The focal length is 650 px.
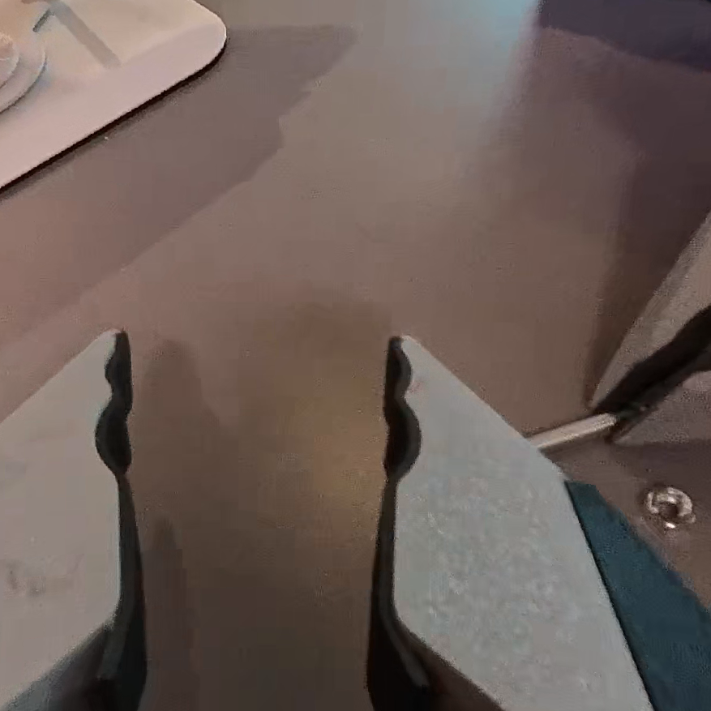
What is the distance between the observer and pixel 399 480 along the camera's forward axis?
9.9 cm

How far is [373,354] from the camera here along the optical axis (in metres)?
0.207

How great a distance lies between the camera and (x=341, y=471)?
0.605 ft

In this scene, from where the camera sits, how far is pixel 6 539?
0.075 metres

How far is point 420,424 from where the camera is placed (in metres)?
0.105

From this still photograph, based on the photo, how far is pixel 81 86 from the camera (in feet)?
0.957

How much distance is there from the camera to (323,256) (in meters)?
0.231

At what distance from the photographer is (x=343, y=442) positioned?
0.190m
